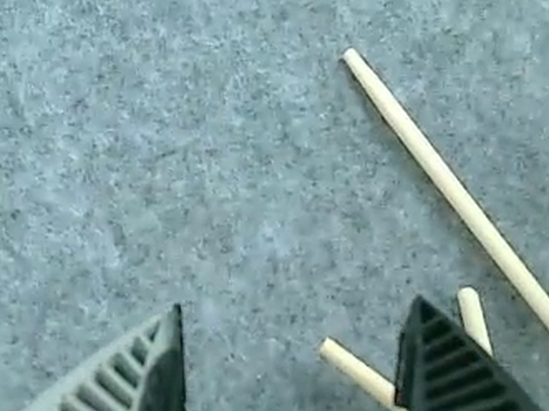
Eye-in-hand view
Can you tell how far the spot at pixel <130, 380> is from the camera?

Estimated at 11.0 cm.

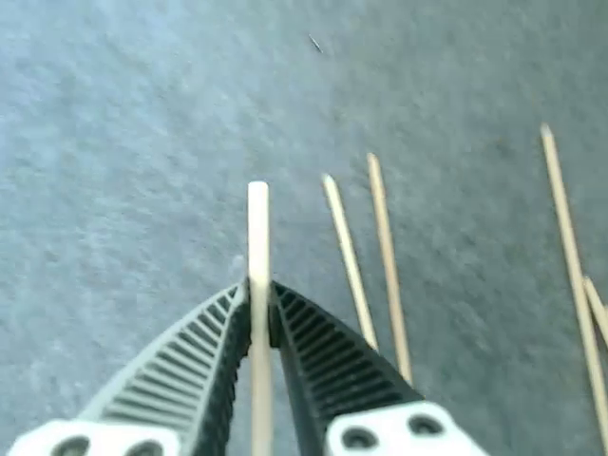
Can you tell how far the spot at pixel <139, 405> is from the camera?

Estimated at 8.3 cm.

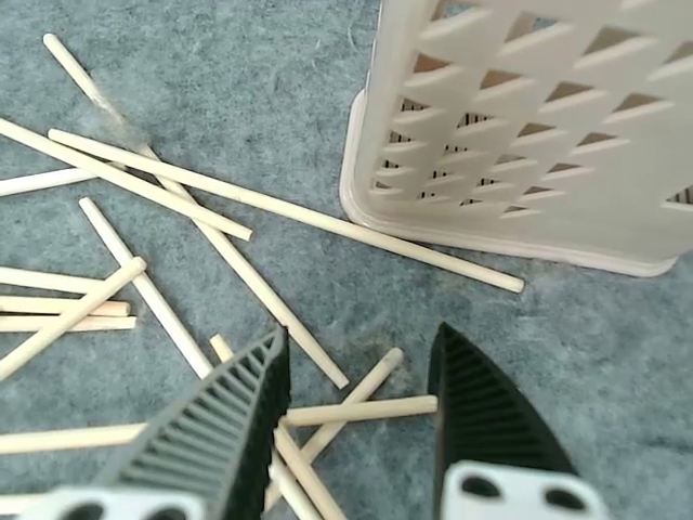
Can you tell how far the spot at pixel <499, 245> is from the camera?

Estimated at 20.5 cm.

